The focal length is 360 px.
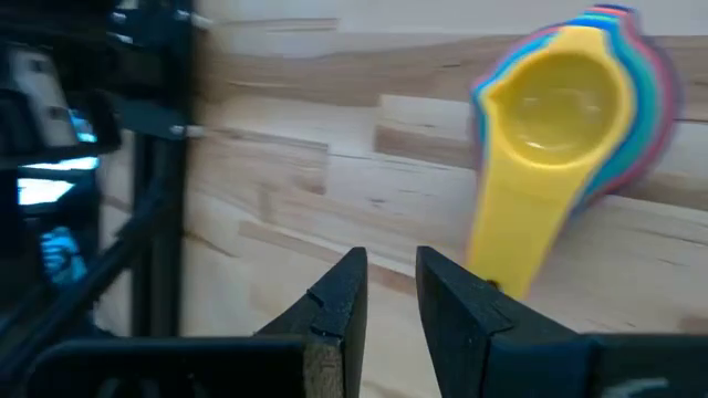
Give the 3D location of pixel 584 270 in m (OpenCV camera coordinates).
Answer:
(0.138, 0.043, 0.219)

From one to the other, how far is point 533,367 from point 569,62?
0.150m

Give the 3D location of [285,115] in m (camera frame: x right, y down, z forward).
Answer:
(-0.066, -0.075, 0.318)

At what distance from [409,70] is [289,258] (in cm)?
19.4

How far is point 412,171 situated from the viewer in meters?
0.267

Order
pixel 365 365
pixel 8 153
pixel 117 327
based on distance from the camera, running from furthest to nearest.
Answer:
pixel 117 327
pixel 365 365
pixel 8 153

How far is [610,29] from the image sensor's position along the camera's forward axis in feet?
0.480

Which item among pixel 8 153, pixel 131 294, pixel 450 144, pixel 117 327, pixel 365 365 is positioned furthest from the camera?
pixel 117 327

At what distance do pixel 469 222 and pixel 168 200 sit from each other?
0.310 m

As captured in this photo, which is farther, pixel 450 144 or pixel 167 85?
pixel 167 85

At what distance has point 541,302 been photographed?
0.763 ft

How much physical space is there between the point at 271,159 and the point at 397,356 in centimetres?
20.2

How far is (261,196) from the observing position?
342mm

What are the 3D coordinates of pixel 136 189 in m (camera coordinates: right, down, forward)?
(-0.252, -0.012, 0.402)

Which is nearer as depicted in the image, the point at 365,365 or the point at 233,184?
the point at 365,365

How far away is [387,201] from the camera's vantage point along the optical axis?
0.279 m

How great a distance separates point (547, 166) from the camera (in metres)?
0.159

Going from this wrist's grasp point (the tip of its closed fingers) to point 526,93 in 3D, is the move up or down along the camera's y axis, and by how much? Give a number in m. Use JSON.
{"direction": "up", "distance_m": 0.068}

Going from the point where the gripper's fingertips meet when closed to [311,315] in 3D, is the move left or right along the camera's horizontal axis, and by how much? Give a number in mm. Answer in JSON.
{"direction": "left", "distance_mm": 19}

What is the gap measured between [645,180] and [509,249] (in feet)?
0.322

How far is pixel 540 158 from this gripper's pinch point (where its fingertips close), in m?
0.097

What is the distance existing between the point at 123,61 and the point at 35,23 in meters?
0.163

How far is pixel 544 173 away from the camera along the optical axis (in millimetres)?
159

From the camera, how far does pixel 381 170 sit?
279 millimetres

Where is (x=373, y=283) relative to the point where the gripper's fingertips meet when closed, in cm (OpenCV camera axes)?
(0.0, 4.9, 18.3)

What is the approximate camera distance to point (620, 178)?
6.17 inches

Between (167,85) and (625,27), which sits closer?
(625,27)
